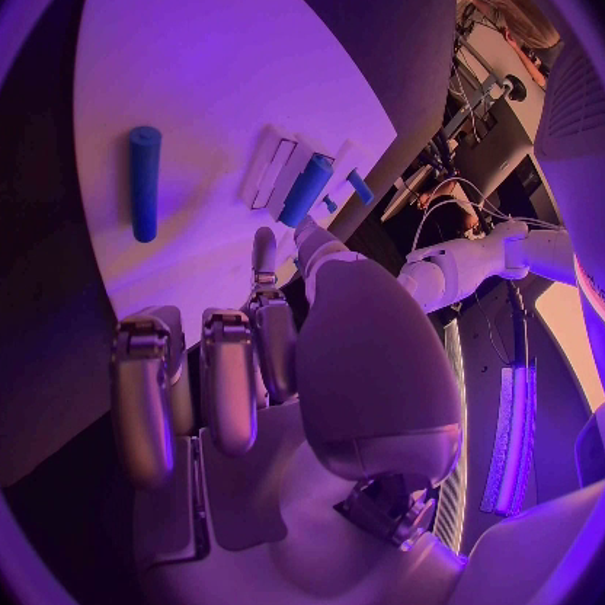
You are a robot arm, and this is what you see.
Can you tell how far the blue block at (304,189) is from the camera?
Roughly 15.2 centimetres.
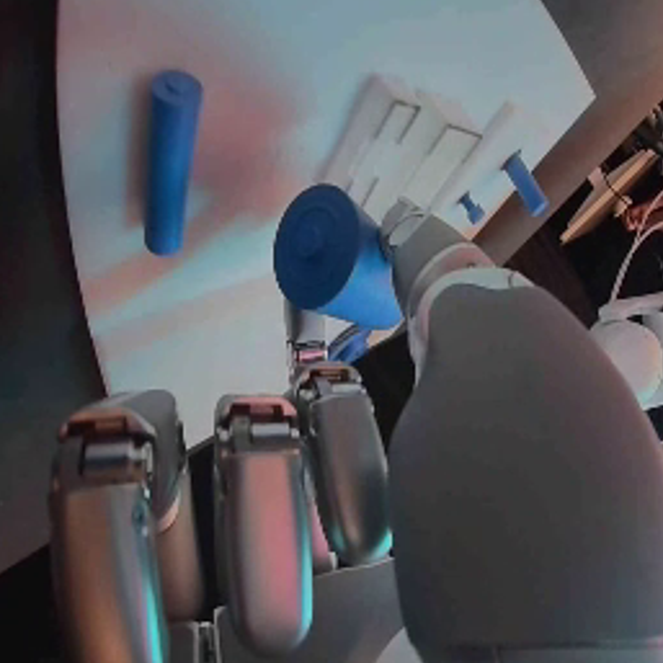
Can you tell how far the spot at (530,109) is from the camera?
Roughly 20.2 centimetres.
